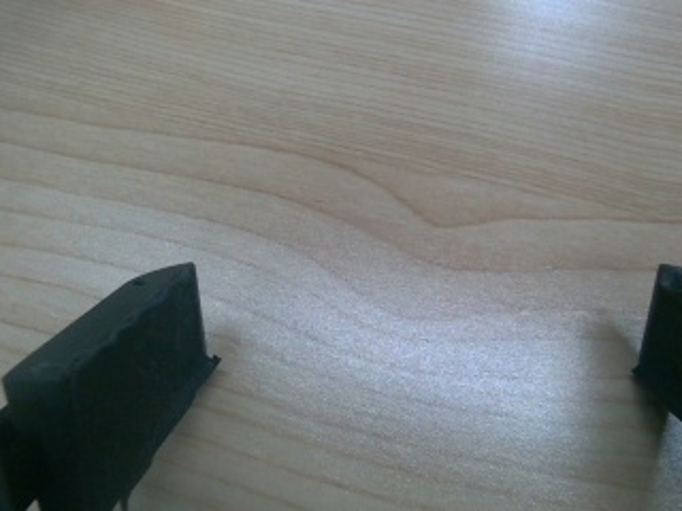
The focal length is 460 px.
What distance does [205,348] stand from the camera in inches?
3.73

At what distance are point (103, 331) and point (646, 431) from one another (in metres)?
0.096

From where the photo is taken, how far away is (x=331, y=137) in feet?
0.408

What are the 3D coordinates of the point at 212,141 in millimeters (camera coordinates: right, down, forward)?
(-34, -30, 127)

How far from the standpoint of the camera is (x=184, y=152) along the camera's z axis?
12.6 centimetres

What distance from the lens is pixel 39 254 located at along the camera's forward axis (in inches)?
4.51

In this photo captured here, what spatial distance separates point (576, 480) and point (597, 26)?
0.427ft

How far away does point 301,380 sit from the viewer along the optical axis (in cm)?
9.5

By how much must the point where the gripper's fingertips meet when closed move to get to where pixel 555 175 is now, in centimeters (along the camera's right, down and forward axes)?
(3.6, -2.7, 0.2)

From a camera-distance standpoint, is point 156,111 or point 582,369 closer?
point 582,369

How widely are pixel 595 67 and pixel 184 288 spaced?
0.416 ft

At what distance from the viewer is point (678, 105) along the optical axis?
120 mm

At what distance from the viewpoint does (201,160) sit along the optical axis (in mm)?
124

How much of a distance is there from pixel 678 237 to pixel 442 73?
7.6cm

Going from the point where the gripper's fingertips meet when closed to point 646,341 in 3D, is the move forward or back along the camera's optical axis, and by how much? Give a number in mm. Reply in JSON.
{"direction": "back", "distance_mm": 34}

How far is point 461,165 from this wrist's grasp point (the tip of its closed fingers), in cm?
3.3

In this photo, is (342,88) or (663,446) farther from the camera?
(342,88)

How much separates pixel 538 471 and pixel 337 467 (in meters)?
0.038

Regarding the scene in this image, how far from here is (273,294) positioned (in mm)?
105

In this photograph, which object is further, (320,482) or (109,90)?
(109,90)

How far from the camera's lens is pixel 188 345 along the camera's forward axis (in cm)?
8.1

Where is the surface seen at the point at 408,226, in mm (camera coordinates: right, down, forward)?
(16, -7, 110)

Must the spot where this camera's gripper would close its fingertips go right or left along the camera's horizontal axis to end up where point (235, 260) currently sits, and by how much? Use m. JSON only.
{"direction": "left", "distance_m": 0.043}

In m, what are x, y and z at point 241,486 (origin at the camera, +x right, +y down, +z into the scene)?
(-0.018, 0.043, 0.087)

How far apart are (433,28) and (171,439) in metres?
0.132
